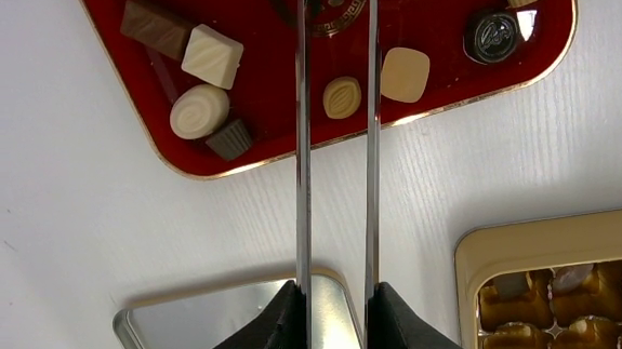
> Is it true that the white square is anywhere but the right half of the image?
yes
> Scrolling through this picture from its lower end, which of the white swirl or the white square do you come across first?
the white swirl
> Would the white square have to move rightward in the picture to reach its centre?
yes
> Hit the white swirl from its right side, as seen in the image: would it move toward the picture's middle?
no
